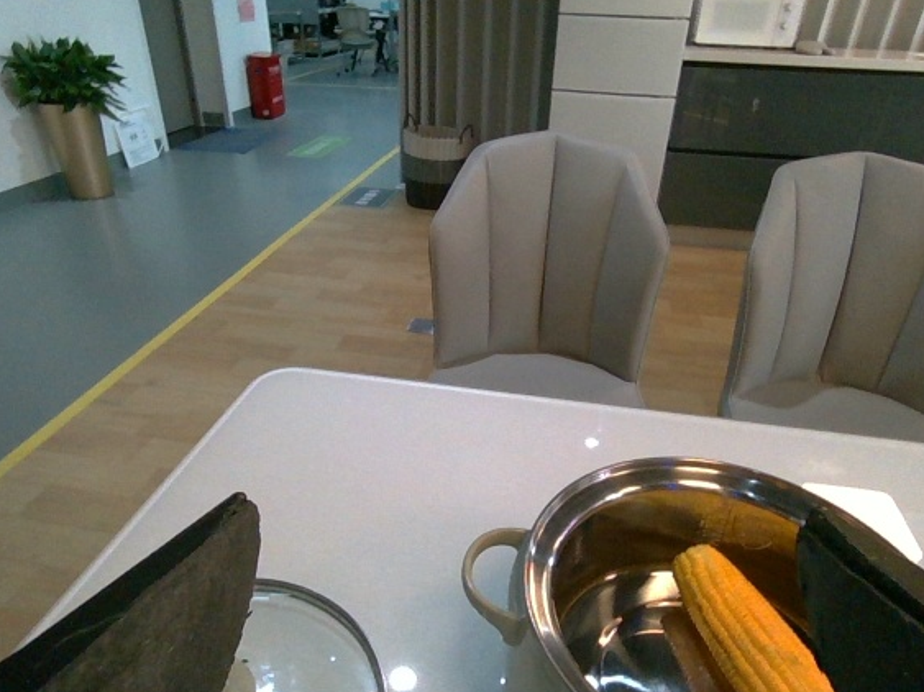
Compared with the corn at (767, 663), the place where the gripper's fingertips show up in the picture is higher.
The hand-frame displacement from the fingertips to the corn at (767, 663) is 6.5 in right, 10.1 in down and 6.5 in forward.
